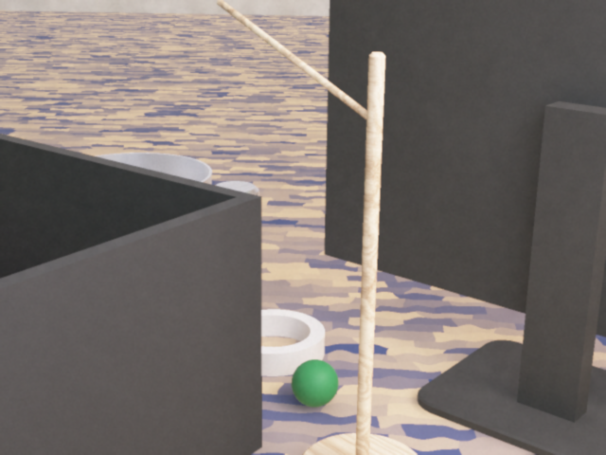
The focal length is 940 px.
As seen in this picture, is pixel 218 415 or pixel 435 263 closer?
pixel 218 415

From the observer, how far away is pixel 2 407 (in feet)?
1.843

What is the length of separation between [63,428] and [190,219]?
166 millimetres

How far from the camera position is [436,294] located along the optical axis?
110.9 cm

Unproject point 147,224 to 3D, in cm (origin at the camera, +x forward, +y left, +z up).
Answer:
(78.9, 13.0, 0.3)

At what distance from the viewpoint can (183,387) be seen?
693mm

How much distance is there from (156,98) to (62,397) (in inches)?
65.75

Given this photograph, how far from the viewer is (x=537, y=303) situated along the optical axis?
0.811 metres

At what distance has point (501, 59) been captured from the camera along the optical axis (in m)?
0.806

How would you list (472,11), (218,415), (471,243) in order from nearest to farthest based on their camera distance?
(218,415), (472,11), (471,243)

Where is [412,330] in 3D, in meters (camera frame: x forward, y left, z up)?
(1.014, -0.118, -0.111)

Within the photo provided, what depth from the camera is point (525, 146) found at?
31.94 inches

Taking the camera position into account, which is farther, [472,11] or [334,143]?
[334,143]

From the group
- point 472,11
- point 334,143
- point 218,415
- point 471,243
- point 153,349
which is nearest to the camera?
point 153,349

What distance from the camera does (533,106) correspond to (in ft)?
2.618

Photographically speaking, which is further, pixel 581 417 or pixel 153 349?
pixel 581 417

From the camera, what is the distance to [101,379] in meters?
0.624

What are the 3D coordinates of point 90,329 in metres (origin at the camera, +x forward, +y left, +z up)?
(0.606, 0.137, -0.065)

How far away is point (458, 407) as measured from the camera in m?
0.840

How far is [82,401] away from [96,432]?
29mm

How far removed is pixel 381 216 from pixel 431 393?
18.1 cm

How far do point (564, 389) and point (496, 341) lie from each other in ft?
0.514

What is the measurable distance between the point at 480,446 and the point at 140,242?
0.355 meters
